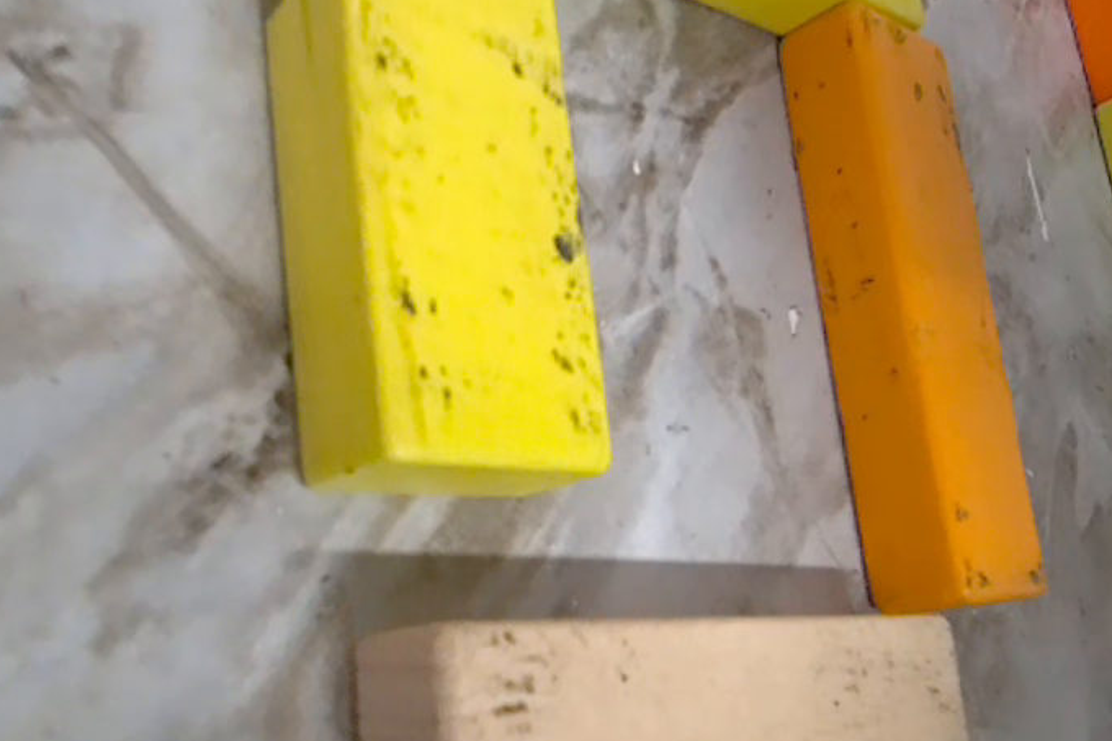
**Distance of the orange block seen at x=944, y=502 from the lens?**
approximately 15.7 cm

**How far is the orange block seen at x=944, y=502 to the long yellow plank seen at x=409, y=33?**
approximately 10.2 cm

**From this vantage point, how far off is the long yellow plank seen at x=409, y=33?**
approximately 10.5 cm

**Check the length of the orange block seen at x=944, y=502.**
approximately 8.6 cm

